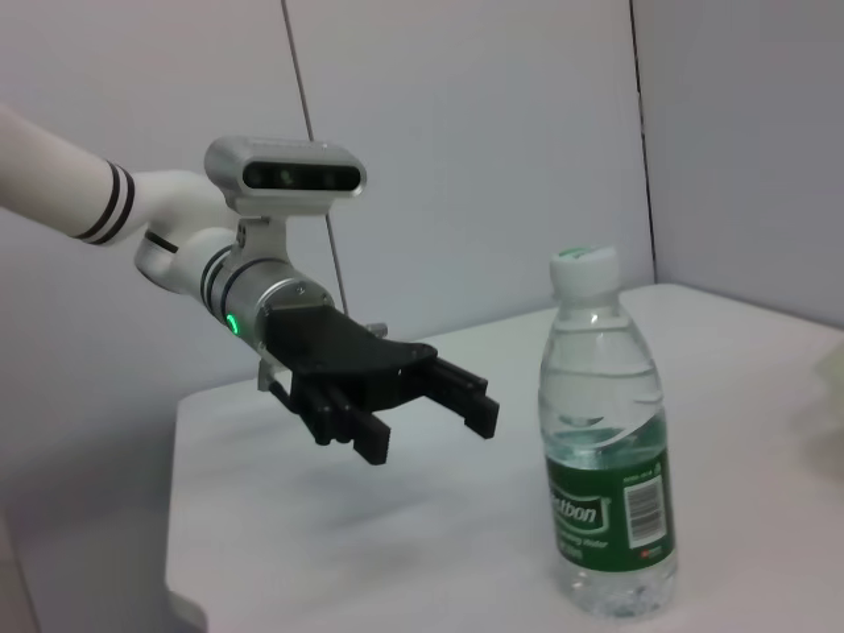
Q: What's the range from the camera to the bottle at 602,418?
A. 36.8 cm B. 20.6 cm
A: A. 36.8 cm
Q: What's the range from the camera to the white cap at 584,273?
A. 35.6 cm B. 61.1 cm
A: A. 35.6 cm
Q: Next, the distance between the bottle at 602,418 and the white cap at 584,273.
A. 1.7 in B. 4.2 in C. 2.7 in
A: C. 2.7 in
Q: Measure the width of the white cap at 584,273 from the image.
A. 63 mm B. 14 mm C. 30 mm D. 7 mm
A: C. 30 mm
